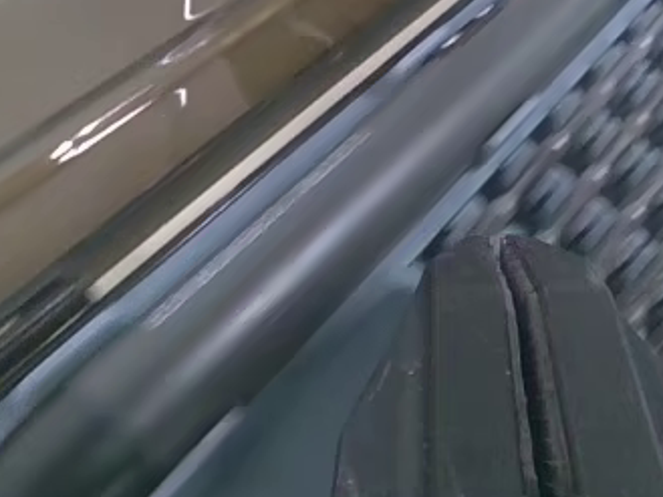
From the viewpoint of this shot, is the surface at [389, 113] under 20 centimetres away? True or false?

True

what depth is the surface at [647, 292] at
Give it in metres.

Roughly 0.121 metres

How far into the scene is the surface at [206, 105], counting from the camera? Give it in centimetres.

Roughly 13.6 centimetres

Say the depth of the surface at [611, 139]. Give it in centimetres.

Roughly 13.3 centimetres

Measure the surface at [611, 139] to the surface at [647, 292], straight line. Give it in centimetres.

Roughly 2.9 centimetres

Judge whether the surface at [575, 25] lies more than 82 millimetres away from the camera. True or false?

True

